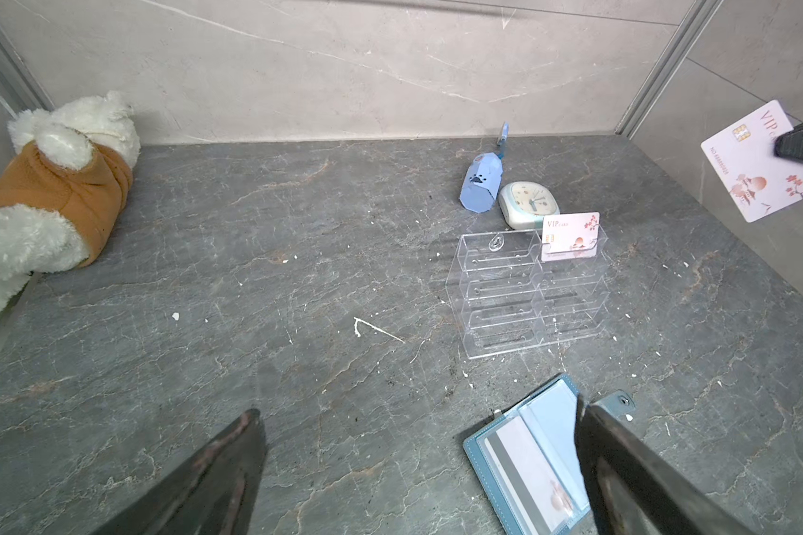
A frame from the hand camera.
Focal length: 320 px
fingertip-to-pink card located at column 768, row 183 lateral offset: Right 12.1 inches
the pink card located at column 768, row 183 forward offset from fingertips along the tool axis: 8.2 inches
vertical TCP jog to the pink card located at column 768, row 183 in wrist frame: Up 0.5 inches
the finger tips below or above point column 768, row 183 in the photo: Below
